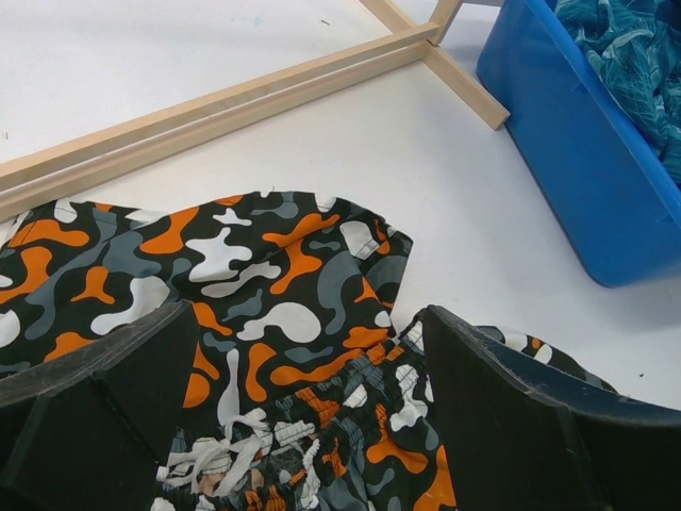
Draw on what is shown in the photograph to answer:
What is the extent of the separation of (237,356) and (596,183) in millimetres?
367

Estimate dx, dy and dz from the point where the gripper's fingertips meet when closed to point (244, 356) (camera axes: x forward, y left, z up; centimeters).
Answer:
(15.1, 5.3, -4.8)

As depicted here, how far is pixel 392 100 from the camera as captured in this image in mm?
525

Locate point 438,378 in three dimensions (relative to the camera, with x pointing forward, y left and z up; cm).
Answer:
(12.6, -2.7, -3.4)

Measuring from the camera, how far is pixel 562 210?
495mm

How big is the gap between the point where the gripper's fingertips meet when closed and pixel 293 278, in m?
0.21

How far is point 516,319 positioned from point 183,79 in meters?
0.39

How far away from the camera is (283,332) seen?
0.34 m

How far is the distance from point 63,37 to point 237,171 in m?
0.22

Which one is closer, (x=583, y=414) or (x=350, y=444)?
(x=583, y=414)

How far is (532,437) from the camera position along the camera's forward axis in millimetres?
69

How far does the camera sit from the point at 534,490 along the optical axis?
6.9cm

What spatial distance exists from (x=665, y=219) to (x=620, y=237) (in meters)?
0.05

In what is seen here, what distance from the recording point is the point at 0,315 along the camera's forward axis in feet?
0.86

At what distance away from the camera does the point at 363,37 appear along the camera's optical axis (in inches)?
22.47

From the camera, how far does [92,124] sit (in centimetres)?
38.5

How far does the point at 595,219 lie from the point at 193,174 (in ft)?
1.24

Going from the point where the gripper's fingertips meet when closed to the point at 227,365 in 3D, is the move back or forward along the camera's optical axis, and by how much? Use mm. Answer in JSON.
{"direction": "forward", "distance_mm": 151}

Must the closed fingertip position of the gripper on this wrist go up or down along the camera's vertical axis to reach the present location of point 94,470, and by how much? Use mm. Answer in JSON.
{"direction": "down", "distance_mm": 22}

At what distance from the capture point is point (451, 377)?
4.46 inches

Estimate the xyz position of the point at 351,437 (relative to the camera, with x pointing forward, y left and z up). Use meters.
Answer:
(0.274, -0.006, -0.108)

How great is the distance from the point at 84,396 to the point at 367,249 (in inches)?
12.13

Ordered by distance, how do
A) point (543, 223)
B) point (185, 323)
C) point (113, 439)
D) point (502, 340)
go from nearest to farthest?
point (113, 439) → point (185, 323) → point (502, 340) → point (543, 223)

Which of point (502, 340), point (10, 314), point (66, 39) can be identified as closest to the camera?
point (10, 314)

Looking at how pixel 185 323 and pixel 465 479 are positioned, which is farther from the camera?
pixel 185 323

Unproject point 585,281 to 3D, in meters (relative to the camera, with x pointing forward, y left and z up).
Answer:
(0.475, -0.248, -0.027)

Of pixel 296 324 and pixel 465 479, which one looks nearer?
pixel 465 479
